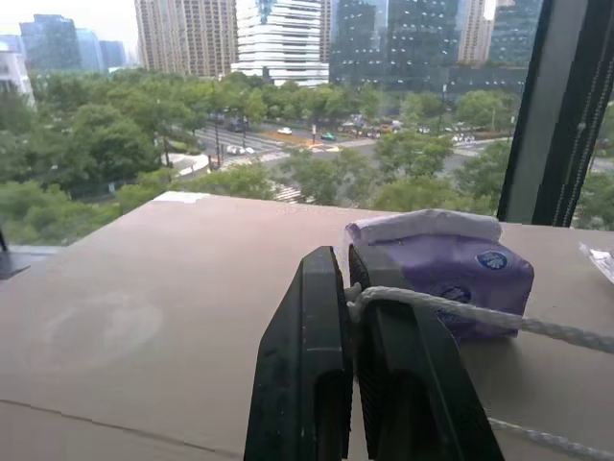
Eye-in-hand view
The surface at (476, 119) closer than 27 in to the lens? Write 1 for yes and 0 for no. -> 0
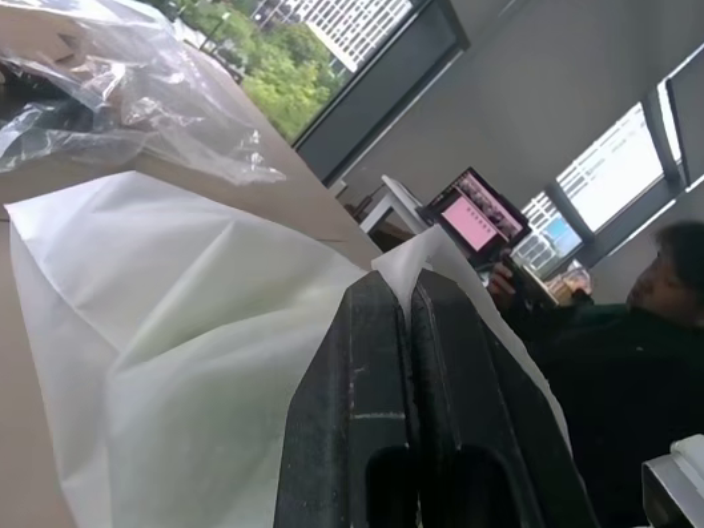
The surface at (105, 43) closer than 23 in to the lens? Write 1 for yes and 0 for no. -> 1
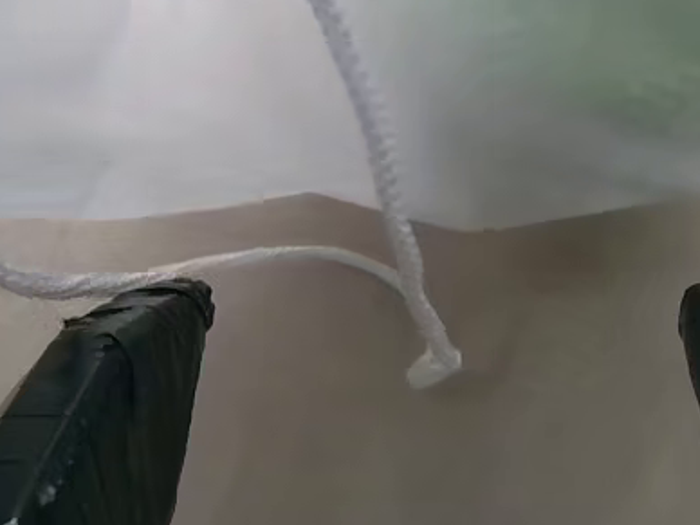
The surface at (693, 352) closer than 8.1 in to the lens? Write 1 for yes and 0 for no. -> 1
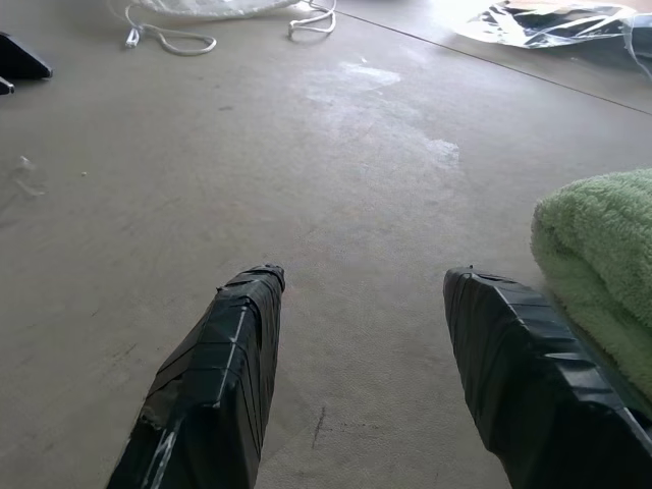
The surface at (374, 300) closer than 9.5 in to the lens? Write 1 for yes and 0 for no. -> 1
